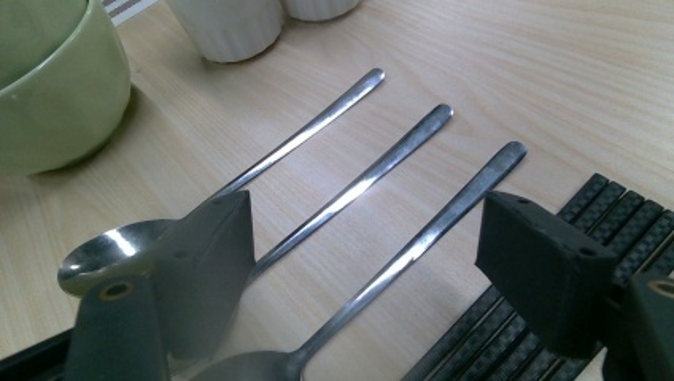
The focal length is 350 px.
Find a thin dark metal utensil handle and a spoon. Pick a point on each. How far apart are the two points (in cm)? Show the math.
Thin dark metal utensil handle: at (506, 159), depth ≈ 15.8 cm
Spoon: at (104, 257), depth ≈ 14.7 cm
Offset across the image ≈ 18.2 cm
Depth offset = 15.8 − 14.7 = 1.1 cm
Straight-line distance = √(offset across the image² + depth offset²) = √(18.2² + 1.1²) = 18.2 cm
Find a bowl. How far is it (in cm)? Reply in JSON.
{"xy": [64, 102], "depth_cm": 15.9}
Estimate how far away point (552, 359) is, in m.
0.115
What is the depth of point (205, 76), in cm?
22.2
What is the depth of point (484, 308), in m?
0.126
